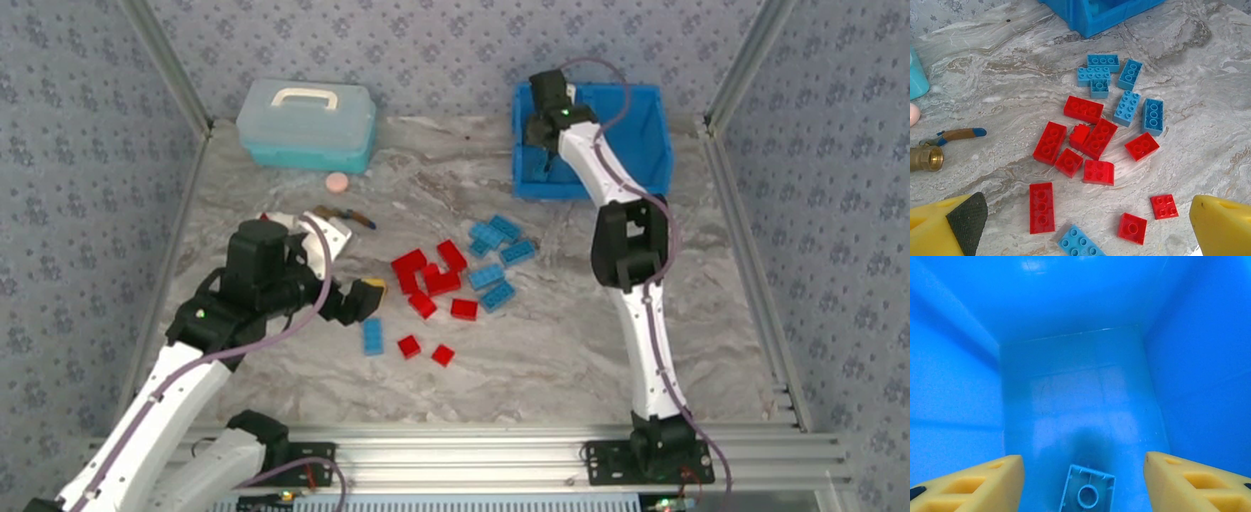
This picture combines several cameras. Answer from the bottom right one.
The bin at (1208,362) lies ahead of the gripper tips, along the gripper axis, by 0.023 m.
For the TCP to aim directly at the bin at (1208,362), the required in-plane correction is 0.060 m right and 0.039 m up.
